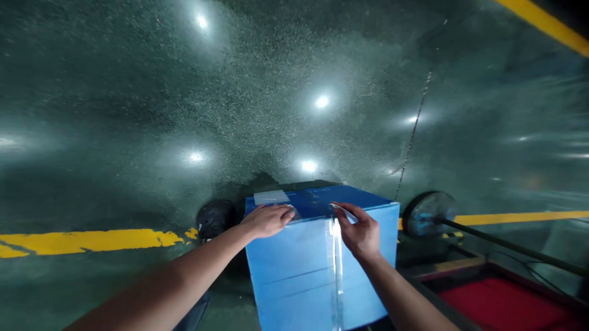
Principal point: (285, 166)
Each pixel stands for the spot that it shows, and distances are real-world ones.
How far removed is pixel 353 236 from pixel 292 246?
0.170 m

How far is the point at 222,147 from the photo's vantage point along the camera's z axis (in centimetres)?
53.5

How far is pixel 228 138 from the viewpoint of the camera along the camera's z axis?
0.534 meters

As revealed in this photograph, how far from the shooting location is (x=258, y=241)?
1.143ft

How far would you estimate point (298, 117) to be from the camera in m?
0.586

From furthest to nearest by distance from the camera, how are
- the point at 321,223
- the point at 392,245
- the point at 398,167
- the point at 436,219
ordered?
the point at 436,219 → the point at 398,167 → the point at 392,245 → the point at 321,223

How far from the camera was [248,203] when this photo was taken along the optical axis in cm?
52.1

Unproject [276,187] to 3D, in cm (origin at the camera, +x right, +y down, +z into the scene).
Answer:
(-3.9, 11.6, 62.2)

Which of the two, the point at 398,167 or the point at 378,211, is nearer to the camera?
the point at 378,211

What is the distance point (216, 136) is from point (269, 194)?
341mm

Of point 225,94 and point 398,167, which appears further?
point 398,167

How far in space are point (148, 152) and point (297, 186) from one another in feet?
1.839

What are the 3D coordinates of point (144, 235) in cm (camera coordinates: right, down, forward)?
(-52.0, 33.7, 53.8)

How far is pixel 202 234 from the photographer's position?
52.8cm

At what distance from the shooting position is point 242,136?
546 mm

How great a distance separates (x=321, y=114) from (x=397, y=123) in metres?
0.423

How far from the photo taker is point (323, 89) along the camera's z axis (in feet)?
1.927

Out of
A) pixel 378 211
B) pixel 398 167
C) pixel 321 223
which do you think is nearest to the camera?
pixel 321 223

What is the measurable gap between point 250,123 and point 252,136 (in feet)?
0.204

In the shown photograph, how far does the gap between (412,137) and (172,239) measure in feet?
4.159

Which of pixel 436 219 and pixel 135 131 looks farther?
pixel 436 219

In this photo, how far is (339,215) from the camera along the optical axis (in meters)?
0.330

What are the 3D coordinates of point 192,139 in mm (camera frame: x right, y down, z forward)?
(-322, -123, 508)
